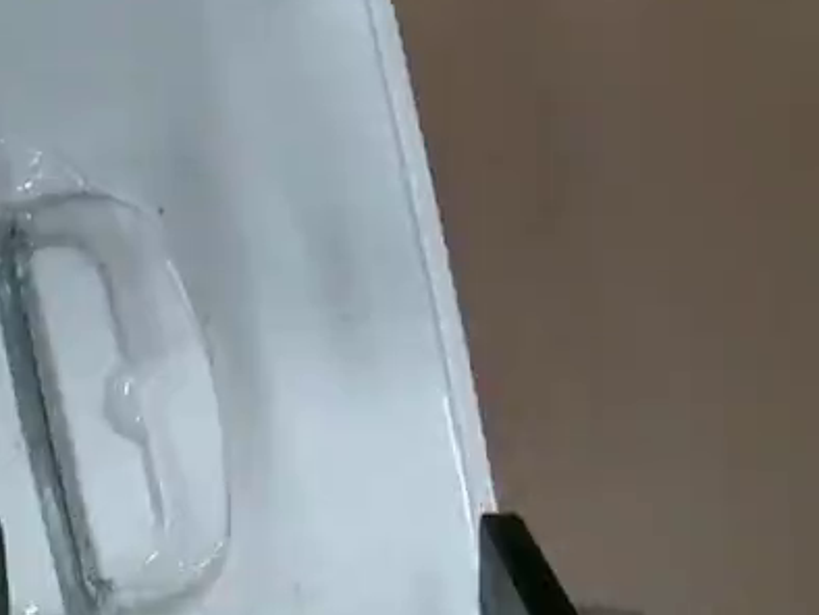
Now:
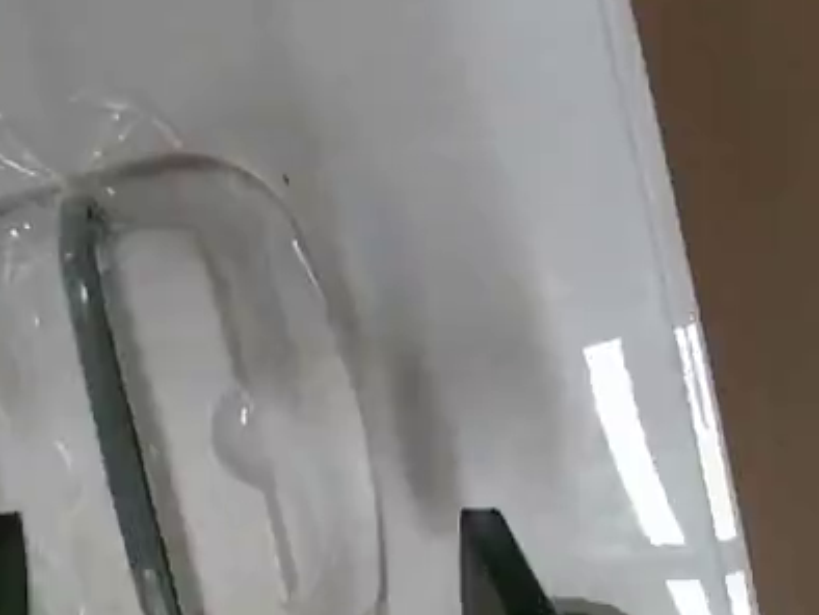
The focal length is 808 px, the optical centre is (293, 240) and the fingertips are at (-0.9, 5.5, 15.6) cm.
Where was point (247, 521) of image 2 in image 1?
[125, 466]
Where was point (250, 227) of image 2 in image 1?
[133, 246]
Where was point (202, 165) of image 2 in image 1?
[98, 198]
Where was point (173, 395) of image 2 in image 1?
[72, 370]
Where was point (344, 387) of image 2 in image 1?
[202, 368]
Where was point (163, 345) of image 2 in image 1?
[66, 333]
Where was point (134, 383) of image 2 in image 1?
[43, 361]
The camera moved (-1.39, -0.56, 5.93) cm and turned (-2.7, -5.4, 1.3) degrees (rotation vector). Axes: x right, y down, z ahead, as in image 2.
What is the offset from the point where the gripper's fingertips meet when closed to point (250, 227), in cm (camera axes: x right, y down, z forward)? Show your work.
Same point in image 1: (133, 246)
Lens distortion: small
Without the rotation = (133, 246) rotated by (2.7, 5.4, -1.3) degrees = (211, 211)
Parallax in x = 211 − 250 = -39 px
Pixels from centre = 211 − 293 = -82 px
Depth = (focal length × move right − pixels from centre × move ahead) ÷ parallax = (808 × (-1.39) − (-82) × 5.93) ÷ (-39) = (-1123.12 − (-486.26)) ÷ (-39) = -636.86 ÷ (-39) = 16.3 cm
Right of the camera = (x − centre x) × depth ÷ focal length = (250 − 293) × 16.3 ÷ 808 = -0.9 cm
Down from the camera = (y − centre y) × depth ÷ focal length = (227 − 240) × 16.3 ÷ 808 = -0.3 cm
From the fingertips = (right, down, depth) − fingertips = (-0.9, -0.3, 16.3) − (-0.9, 5.5, 15.6) = (0.0, -5.8, 0.7) cm
Is that point where the fingertips would close? no
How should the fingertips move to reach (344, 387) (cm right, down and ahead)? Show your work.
Same point in image 1: (202, 368)
Lens distortion: small
Without the rotation = (202, 368) rotated by (2.7, 5.4, -1.3) degrees = (281, 330)
Parallax in x = 281 − 344 = -63 px
Pixels from centre = 281 − 293 = -12 px
Depth = (focal length × move right − pixels from centre × move ahead) ÷ parallax = (808 × (-1.39) − (-12) × 5.93) ÷ (-63) = (-1123.12 − (-71.16)) ÷ (-63) = -1051.96 ÷ (-63) = 16.7 cm
Right of the camera = (x − centre x) × depth ÷ focal length = (344 − 293) × 16.7 ÷ 808 = 1.1 cm
Down from the camera = (y − centre y) × depth ÷ focal length = (387 − 240) × 16.7 ÷ 808 = 3.0 cm
From the fingertips = (right, down, depth) − fingertips = (1.1, 3.0, 16.7) − (-0.9, 5.5, 15.6) = (2.0, -2.5, 1.1) cm
Is that point where the fingertips would close? no
